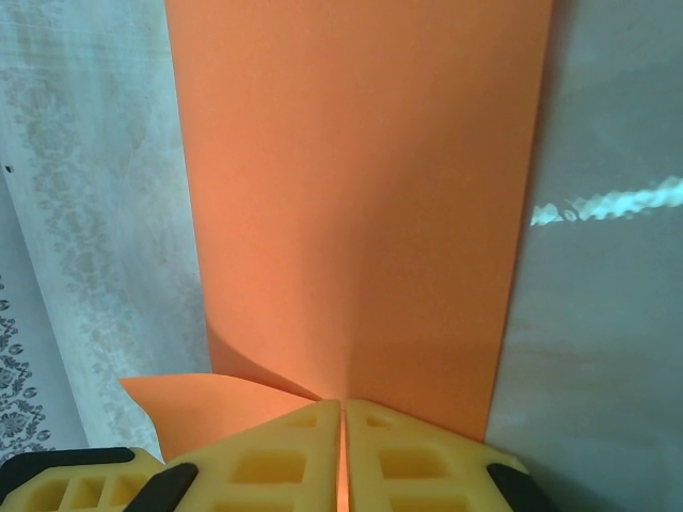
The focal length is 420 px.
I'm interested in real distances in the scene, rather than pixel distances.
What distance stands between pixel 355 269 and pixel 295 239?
0.019m

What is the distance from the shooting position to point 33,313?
0.539 metres

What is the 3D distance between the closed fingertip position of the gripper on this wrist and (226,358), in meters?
0.058

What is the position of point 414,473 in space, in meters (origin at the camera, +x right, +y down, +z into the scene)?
(0.013, 0.037, 0.072)

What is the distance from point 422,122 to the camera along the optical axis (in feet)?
0.207

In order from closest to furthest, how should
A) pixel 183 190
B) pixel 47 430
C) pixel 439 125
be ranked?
pixel 439 125 < pixel 183 190 < pixel 47 430

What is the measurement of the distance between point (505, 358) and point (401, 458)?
24 mm

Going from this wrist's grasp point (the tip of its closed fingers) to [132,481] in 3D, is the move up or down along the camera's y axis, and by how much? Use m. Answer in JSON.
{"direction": "down", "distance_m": 0.034}

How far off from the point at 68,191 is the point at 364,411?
0.260 metres

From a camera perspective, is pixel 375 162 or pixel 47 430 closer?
pixel 375 162

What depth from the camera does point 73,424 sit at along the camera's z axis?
55.4 centimetres

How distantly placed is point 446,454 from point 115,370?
0.286 metres

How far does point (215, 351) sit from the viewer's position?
0.470 feet

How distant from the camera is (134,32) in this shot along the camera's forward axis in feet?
0.436

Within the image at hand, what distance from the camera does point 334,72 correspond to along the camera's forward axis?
7.3 centimetres

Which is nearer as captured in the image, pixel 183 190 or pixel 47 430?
pixel 183 190

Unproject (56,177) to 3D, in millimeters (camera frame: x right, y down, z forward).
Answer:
(-193, -56, 280)

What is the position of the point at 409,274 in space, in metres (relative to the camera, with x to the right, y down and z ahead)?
(0.012, 0.002, 0.073)

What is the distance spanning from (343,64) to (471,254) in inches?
1.53

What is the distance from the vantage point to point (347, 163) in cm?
7.7

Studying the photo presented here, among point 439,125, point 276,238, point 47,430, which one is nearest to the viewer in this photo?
point 439,125

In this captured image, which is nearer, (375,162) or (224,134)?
(375,162)

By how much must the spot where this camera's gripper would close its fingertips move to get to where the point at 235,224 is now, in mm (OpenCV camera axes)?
(-29, -45, 19)

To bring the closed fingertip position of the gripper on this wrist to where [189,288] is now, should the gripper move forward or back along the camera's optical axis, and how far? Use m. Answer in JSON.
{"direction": "forward", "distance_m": 0.058}

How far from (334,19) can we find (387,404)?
0.239 ft

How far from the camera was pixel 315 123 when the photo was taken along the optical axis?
80 millimetres

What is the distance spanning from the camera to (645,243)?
4.8 centimetres
